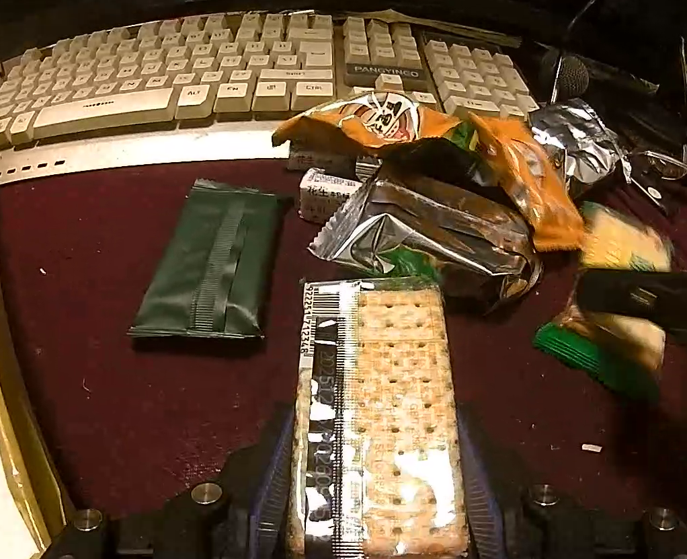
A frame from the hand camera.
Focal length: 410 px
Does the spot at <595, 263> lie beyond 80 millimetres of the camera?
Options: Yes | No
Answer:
Yes
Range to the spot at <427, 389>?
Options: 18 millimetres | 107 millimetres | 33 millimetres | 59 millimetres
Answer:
107 millimetres
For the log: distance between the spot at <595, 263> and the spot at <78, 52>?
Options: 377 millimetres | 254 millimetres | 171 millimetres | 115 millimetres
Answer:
377 millimetres
